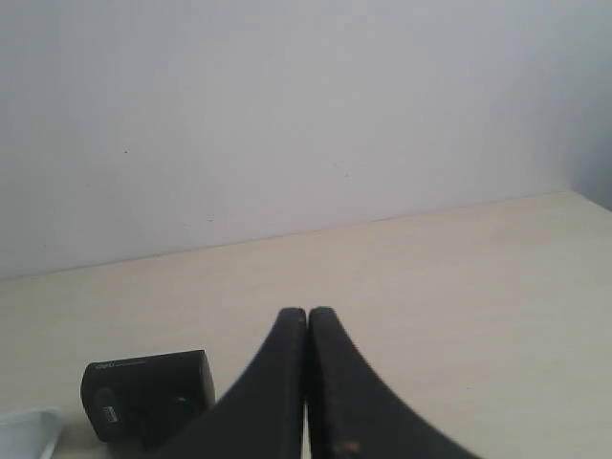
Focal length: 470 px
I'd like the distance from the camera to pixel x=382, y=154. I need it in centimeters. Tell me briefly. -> I'd estimate 65.7 cm.
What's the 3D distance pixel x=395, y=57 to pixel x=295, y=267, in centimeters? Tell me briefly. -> My estimate is 29.8 cm.
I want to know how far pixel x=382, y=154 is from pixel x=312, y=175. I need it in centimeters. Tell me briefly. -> They're about 10.2 cm apart.
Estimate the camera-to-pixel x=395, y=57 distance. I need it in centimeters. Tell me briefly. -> Somewhere near 60.6 cm.
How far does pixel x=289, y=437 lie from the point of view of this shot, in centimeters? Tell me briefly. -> Pixel x=289, y=437 sits about 6.5 cm away.
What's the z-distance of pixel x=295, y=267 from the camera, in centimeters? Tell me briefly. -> Approximately 61.2 cm.
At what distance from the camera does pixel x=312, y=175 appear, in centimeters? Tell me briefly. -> Approximately 66.1 cm.
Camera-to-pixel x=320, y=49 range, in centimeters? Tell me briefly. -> Roughly 59.4 cm from the viewpoint.
